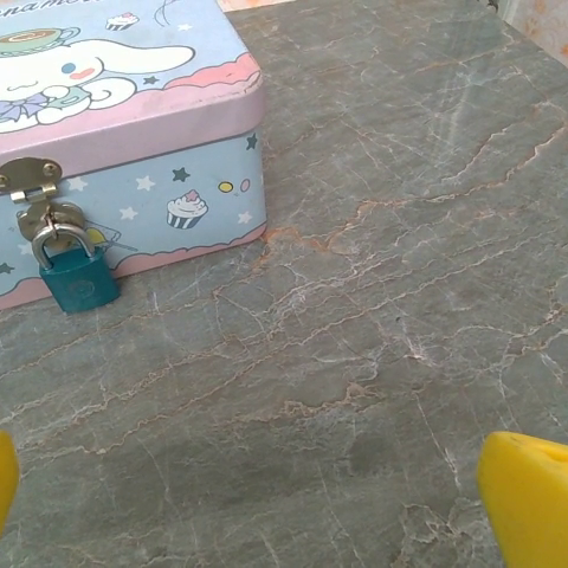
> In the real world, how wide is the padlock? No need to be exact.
My estimate is 1 inch.
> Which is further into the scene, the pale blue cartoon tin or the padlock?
The padlock lies farther out.
